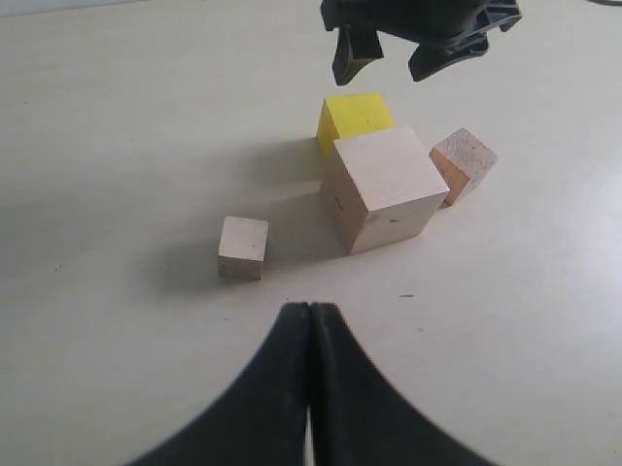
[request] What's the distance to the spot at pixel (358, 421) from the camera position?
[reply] It's about 69 mm away.
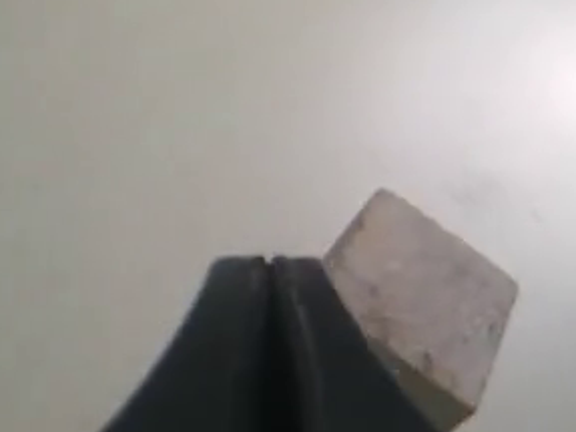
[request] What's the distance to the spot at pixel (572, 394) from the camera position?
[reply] It's about 530 mm away.
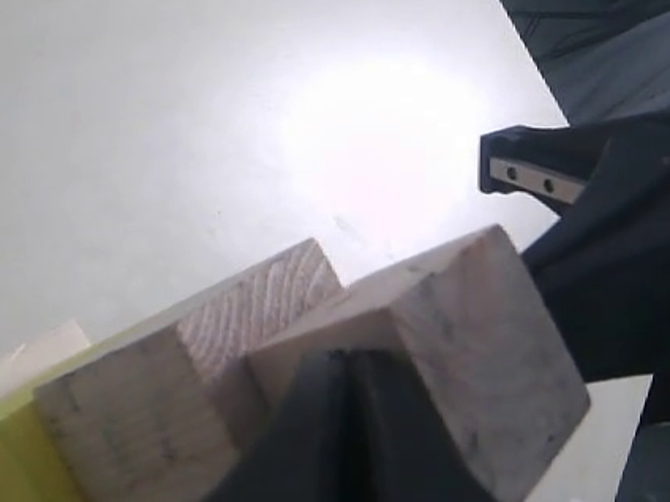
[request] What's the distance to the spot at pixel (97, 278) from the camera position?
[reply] It's about 351 mm away.
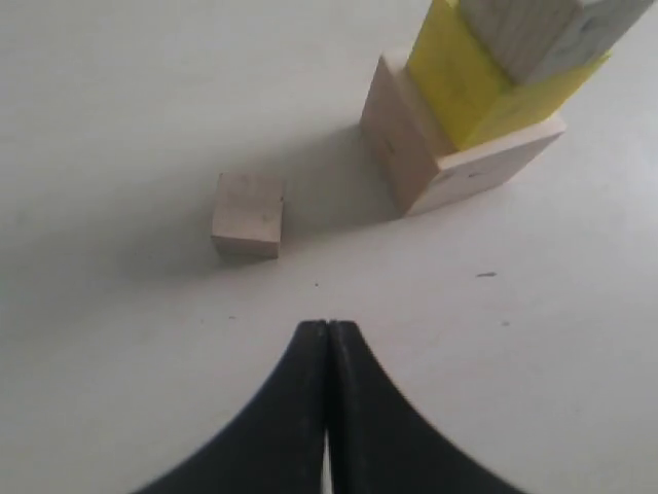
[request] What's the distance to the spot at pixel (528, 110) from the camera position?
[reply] It's about 246 mm away.
